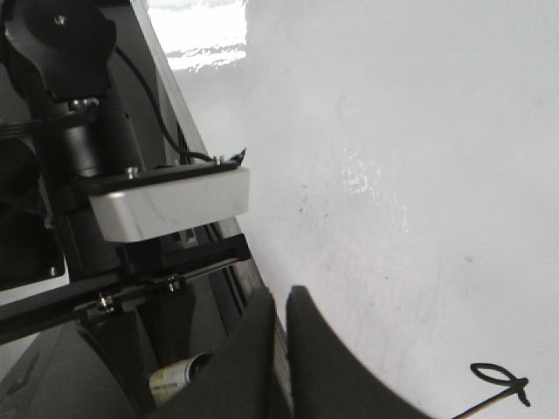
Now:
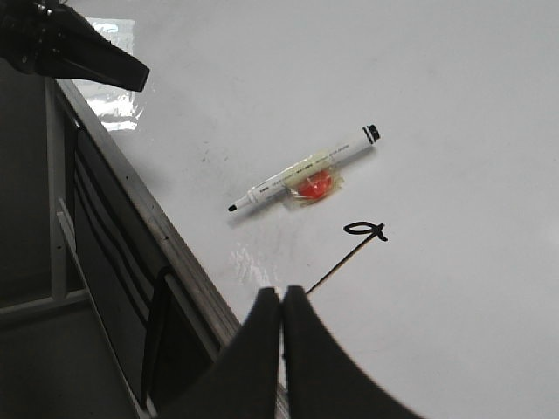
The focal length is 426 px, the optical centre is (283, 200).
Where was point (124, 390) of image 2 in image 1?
hidden
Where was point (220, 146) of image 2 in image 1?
[320, 195]
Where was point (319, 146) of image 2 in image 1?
[445, 227]
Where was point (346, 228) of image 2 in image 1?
[473, 367]
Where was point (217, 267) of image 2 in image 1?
hidden
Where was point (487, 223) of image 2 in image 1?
out of view
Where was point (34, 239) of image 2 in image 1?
hidden
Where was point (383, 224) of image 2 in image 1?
[526, 380]
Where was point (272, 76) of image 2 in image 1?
[389, 104]
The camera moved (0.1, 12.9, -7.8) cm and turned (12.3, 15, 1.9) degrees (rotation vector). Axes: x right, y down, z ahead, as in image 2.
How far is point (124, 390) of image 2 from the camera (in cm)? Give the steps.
In image 1: hidden, so can't triangulate
Depth by eye ≈ 117.2 cm
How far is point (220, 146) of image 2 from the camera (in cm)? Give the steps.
In image 1: (320, 195)
Lens distortion: small
With the camera's turn undone = (320, 195) rotated by (-12.3, -15, -1.9) degrees = (208, 289)
Disparity in y = 289 - 146 = 143 px
Pixels from centre = 289 - 200 = 89 px
Depth = (focal length * move down - pixels from centre * move ahead) / disparity = (426 * 12.9 - 89 * (-7.8)) / 143 = (5495.4 - (-694.2)) / 143 = 6189.6 / 143 = 43.3 cm
